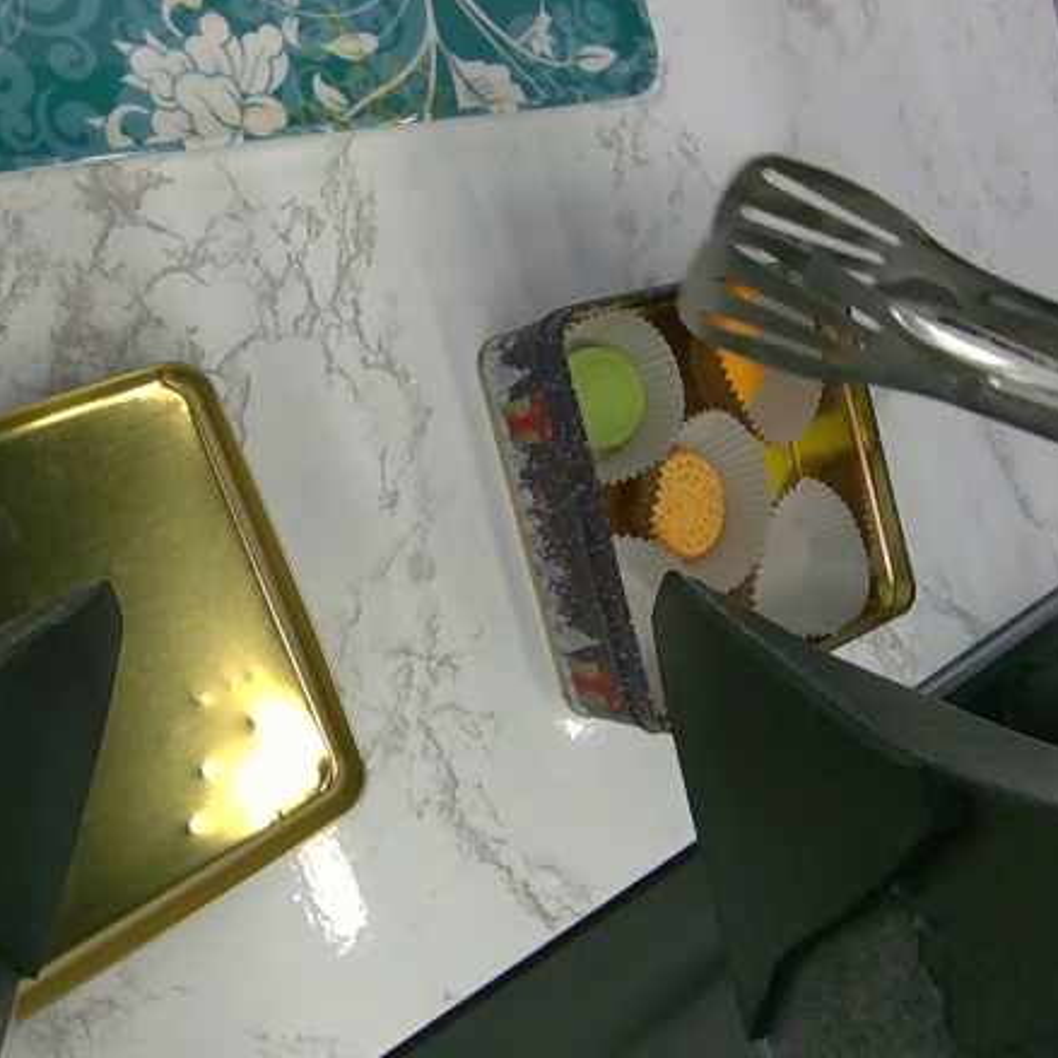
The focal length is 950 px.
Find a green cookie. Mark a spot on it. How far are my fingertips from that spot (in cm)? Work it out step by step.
Where the fingertips would meet: at (381, 602), depth ≈ 14.9 cm
Green cookie: at (610, 394), depth ≈ 40.5 cm
Forward = object depth − fingertip depth = 40.5 − 14.9 = 25.6 cm
Right of the fingertips ≈ 9.5 cm
Down from the fingertips ≈ -5.7 cm
Straight-line distance = √(forward² + right² + down²) = √(25.6² + 9.5² + (-5.7)²) = 27.9 cm
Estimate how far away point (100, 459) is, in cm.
32.0
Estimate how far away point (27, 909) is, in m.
0.112
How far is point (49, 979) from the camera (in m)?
0.298
